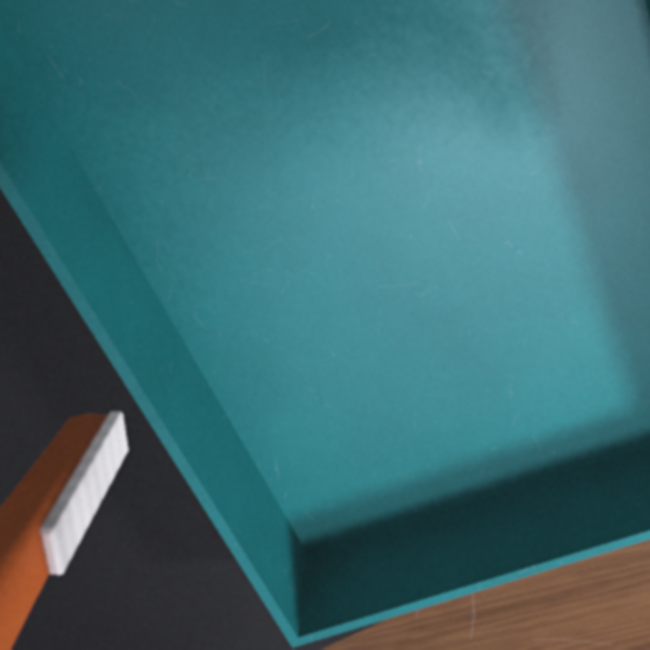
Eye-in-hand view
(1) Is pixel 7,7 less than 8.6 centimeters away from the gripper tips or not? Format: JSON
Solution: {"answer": false}
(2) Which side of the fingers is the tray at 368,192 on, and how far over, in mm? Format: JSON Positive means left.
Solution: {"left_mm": 11}
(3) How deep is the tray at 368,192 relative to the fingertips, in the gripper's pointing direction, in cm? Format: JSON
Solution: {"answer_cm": 10.6}
